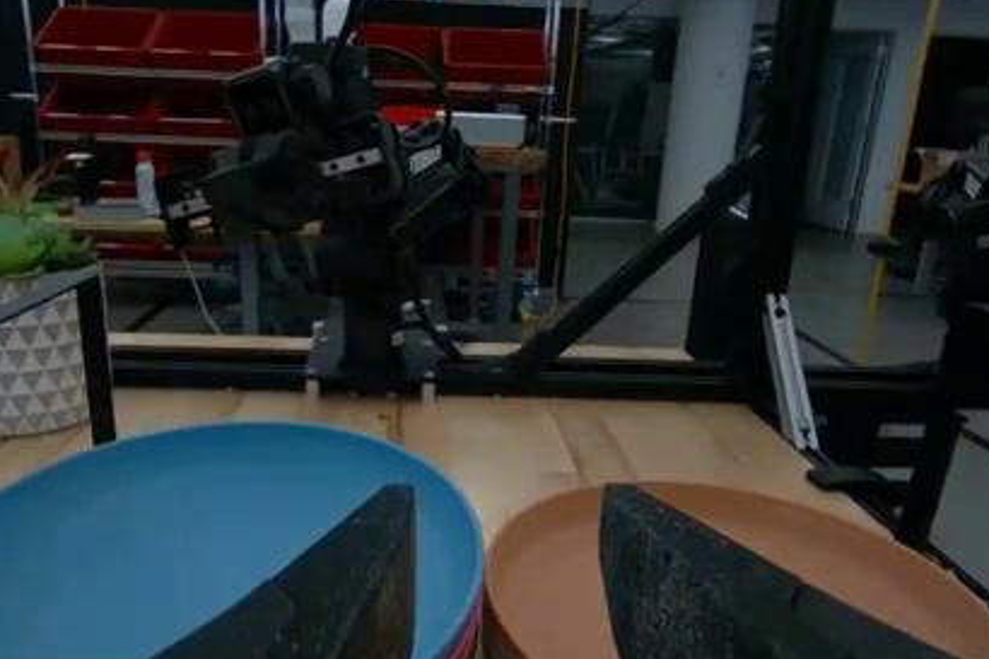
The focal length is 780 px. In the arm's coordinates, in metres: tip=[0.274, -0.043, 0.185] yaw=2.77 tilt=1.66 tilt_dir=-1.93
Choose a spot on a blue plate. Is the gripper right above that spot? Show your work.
Blue plate: at (114, 549)
Going straight down, the gripper lands: below the image
Offset right in the image ≈ -0.144 m
Offset up in the image ≈ 0.197 m
Image right, in the arm's axes = (cos(yaw), sin(yaw)) = (cos(2.77), sin(2.77)) = (-0.932, 0.363)
Image up, in the arm's axes = (-sin(yaw), cos(yaw)) = (-0.363, -0.932)
Move = offset right × image right + offset up × image up = -0.144 × (-0.932, 0.363) + 0.197 × (-0.363, -0.932) = (0.063, -0.236) m
Target = tip + move = (0.274, -0.043) + (0.063, -0.236) = (0.337, -0.279) m
Distance to move = √(0.063² + (-0.236)²) = 0.244 m
Lined up (within 0.02 m)? 0.244 ≥ 0.02, so no
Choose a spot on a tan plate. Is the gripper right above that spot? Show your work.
Tan plate: at (548, 614)
Going straight down, the gripper lands: below the image
Offset right in the image ≈ 0.041 m
Offset up in the image ≈ 0.203 m
Image right, in the arm's axes = (cos(yaw), sin(yaw)) = (cos(2.77), sin(2.77)) = (-0.932, 0.363)
Image up, in the arm's axes = (-sin(yaw), cos(yaw)) = (-0.363, -0.932)
Move = offset right × image right + offset up × image up = 0.041 × (-0.932, 0.363) + 0.203 × (-0.363, -0.932) = (-0.112, -0.174) m
Target = tip + move = (0.274, -0.043) + (-0.112, -0.174) = (0.162, -0.217) m
Distance to move = √((-0.112)² + (-0.174)²) = 0.207 m
Lined up (within 0.02 m)? 0.207 ≥ 0.02, so no
